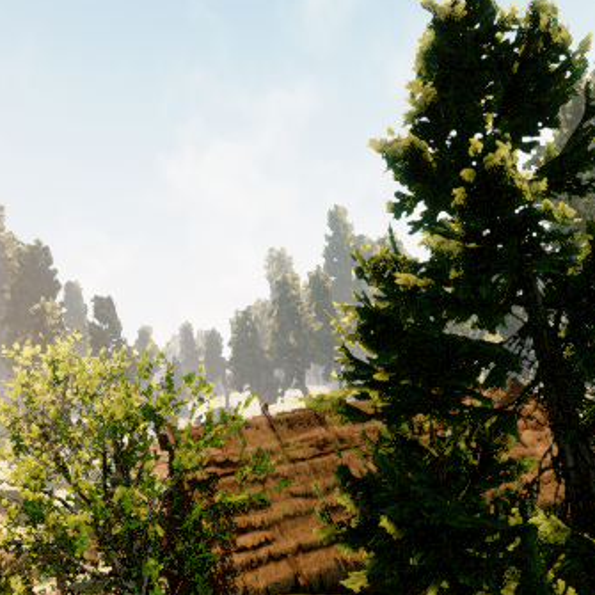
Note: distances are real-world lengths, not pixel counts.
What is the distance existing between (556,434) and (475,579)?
183 centimetres

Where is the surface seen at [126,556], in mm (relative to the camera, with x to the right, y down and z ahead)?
(-3285, 5115, 11140)

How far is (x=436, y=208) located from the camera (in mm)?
6554

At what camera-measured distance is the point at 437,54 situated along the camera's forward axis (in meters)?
6.35

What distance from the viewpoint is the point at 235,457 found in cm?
1793

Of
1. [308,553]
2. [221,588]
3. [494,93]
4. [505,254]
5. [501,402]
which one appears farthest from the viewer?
[501,402]

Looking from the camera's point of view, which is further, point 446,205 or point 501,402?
point 501,402

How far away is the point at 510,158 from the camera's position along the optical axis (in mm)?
4809

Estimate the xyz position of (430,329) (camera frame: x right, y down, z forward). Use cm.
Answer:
(142, 35, 583)

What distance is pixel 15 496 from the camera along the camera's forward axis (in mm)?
63464

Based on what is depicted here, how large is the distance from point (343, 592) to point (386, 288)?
12373 millimetres

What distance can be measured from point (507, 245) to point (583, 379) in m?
2.27

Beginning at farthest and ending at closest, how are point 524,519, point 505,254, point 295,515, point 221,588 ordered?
point 295,515 > point 221,588 > point 524,519 > point 505,254

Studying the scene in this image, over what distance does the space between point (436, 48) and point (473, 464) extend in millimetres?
7901

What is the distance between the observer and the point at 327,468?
1797 cm

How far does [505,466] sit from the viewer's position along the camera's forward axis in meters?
10.4

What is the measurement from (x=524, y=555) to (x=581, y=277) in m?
3.46

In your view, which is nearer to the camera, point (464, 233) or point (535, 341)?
point (464, 233)

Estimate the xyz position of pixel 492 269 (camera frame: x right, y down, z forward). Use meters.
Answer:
(2.09, -0.29, 5.89)

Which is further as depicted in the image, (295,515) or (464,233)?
(295,515)

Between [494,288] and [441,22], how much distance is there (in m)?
2.89

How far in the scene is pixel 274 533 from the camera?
15530 mm

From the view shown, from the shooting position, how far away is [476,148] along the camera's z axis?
4.98m
